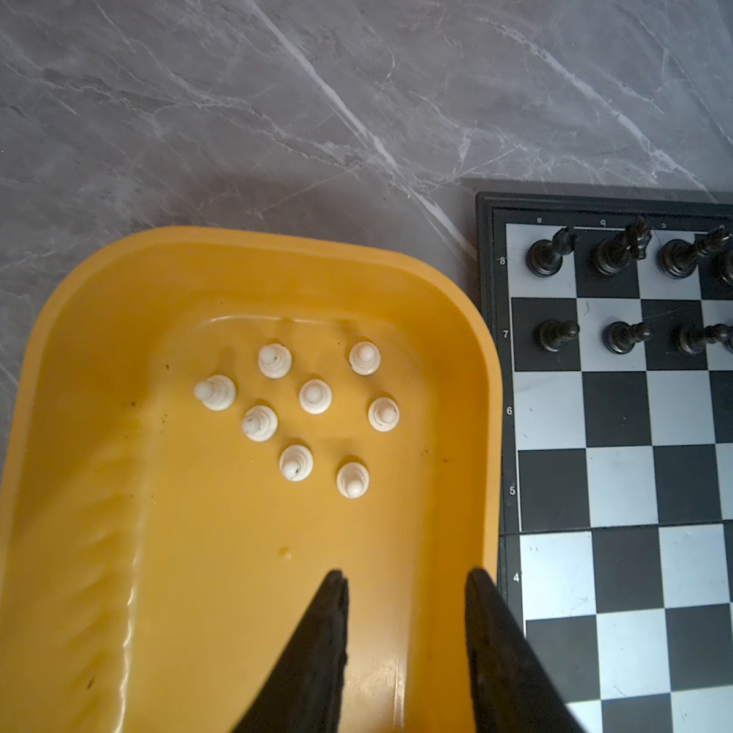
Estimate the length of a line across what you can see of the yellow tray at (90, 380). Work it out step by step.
True size ~ 16.3 cm
Edges: (4, 470), (497, 523)
Apparent size = sqrt((497 - 4)**2 + (523 - 470)**2) = 496 px
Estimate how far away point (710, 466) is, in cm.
21.0
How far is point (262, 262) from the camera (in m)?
0.16
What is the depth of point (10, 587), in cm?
13.1
